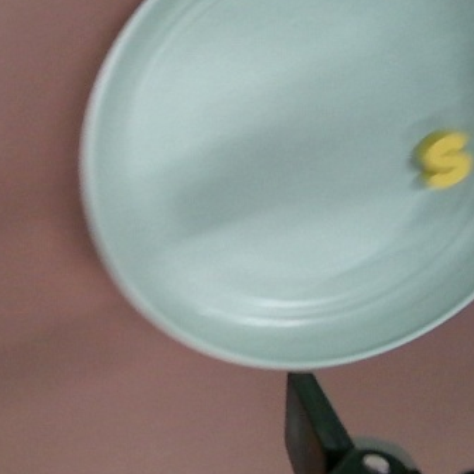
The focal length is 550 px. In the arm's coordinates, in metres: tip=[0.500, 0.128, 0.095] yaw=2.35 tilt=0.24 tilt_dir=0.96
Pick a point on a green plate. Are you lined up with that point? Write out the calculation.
Green plate: pixel (278, 129)
Going straight down, the gripper lands at: (132, 265)
Offset right in the image ≈ 0.065 m
Offset up in the image ≈ 0.054 m
Image right, in the arm's axes = (cos(yaw), sin(yaw)) = (cos(2.35), sin(2.35)) = (-0.703, 0.711)
Image up, in the arm's axes = (-sin(yaw), cos(yaw)) = (-0.711, -0.703)
Move = offset right * image right + offset up * image up = 0.065 * (-0.703, 0.711) + 0.054 * (-0.711, -0.703) = (-0.084, 0.008) m
Target = tip + move = (0.500, 0.128) + (-0.084, 0.008) = (0.416, 0.136) m
Length of the move = sqrt((-0.084)^2 + 0.008^2) = 0.084 m
Lined up (within 0.02 m)? 0.084 >= 0.02, so no
